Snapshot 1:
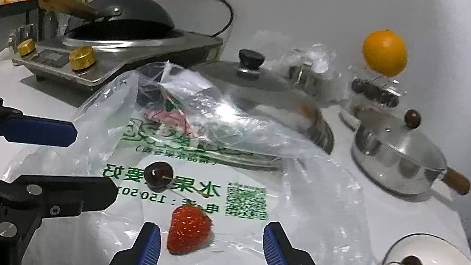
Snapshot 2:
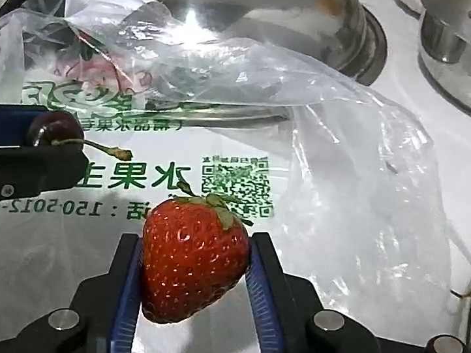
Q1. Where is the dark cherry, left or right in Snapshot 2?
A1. left

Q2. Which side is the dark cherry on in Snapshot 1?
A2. left

